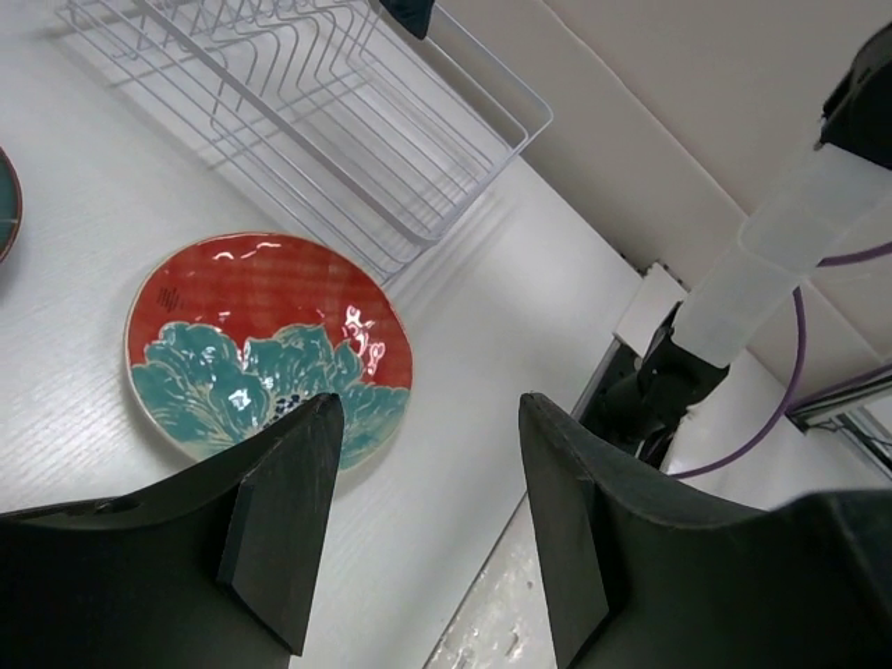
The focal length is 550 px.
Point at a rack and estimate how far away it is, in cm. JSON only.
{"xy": [301, 98], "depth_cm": 60.0}
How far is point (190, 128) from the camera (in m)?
0.505
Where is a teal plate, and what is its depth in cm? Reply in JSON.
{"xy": [10, 191], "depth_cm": 37.0}
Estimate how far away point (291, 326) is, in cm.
44.8
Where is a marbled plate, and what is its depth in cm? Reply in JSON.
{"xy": [248, 324], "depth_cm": 43.1}
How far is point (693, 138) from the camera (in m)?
0.679
